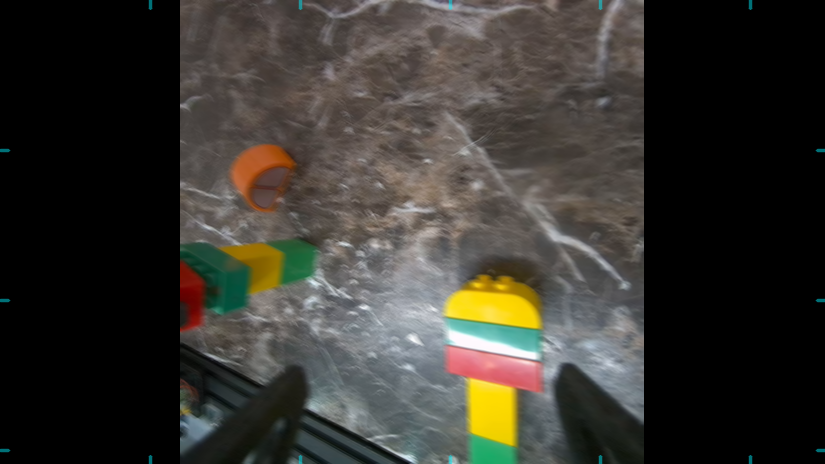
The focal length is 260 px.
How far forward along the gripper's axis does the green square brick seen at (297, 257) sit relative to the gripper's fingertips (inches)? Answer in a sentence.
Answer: The forward offset of the green square brick seen at (297, 257) from the gripper's fingertips along the gripper's pointing direction is 6.0 inches.
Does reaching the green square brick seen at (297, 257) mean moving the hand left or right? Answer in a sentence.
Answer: Measured against the claw, the green square brick seen at (297, 257) lies left.
